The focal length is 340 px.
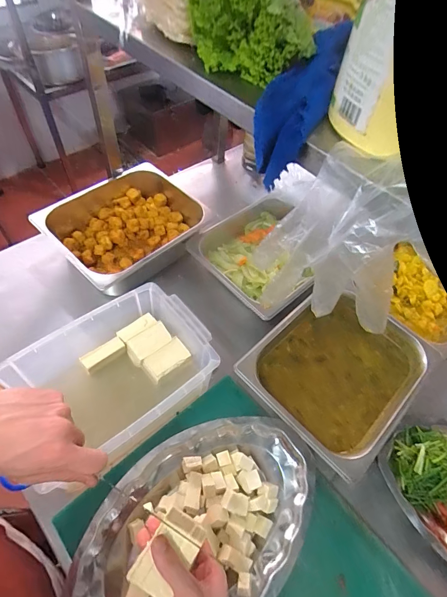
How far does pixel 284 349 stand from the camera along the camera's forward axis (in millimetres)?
717

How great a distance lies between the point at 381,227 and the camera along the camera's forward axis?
1.103 ft

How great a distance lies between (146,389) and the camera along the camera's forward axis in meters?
0.680

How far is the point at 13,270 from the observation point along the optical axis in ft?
2.715

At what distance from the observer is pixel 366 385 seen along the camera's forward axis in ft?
2.241

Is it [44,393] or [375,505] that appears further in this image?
[375,505]

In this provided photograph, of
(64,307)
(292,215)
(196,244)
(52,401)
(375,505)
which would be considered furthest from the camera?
(196,244)

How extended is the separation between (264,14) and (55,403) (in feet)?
1.634

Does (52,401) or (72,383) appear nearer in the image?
(52,401)

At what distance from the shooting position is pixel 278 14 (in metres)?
0.398

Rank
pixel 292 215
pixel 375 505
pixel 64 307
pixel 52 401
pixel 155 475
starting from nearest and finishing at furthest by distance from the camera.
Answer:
pixel 52 401, pixel 292 215, pixel 155 475, pixel 375 505, pixel 64 307

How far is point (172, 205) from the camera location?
3.106 ft

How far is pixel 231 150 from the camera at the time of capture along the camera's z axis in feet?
3.883

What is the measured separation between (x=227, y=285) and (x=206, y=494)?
41.9cm

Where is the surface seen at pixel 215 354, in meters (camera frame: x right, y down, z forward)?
(-0.014, 0.096, 0.579)

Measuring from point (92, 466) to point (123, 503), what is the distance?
0.226 meters

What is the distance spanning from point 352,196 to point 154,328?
461 mm

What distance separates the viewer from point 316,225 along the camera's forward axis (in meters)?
0.376

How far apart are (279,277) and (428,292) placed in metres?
0.640

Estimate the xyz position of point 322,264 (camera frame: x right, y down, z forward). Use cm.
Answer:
(11.0, -3.7, 37.8)

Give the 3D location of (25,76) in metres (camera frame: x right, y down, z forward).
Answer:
(-1.256, -1.409, 2.160)

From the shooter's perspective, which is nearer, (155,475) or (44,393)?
(44,393)

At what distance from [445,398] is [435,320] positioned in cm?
18.9
